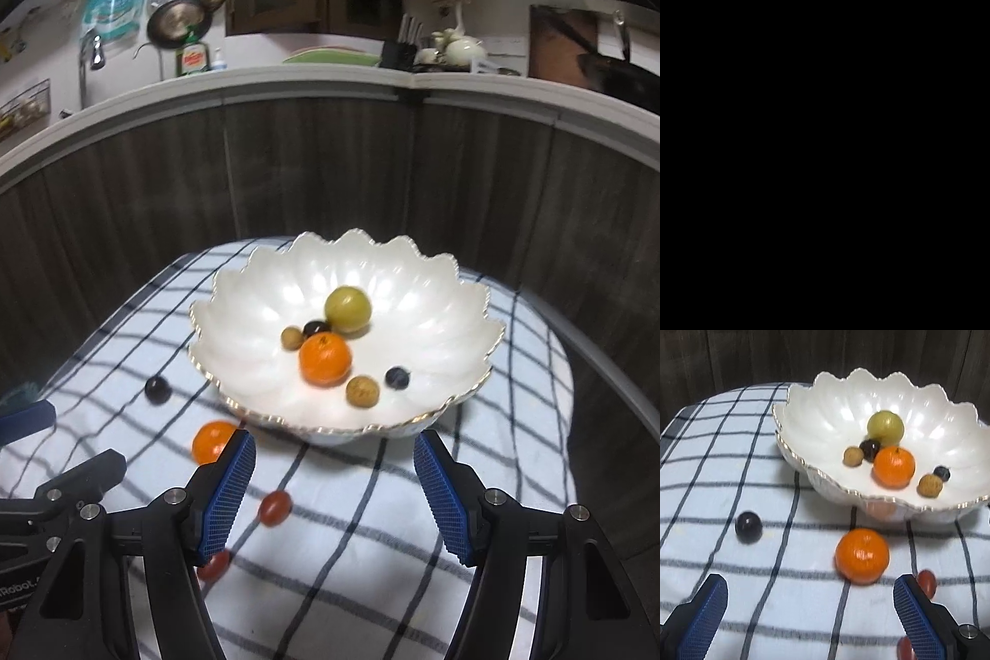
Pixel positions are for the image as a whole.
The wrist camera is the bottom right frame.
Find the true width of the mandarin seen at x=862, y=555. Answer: 4.3 centimetres.
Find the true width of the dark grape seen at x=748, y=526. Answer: 2.5 centimetres.
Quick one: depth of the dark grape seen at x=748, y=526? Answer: 23.2 centimetres.
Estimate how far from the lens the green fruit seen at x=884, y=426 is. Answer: 30.4 centimetres.
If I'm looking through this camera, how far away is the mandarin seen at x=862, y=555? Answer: 19.8 centimetres.
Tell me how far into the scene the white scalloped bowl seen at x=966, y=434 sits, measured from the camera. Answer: 31.4 centimetres.
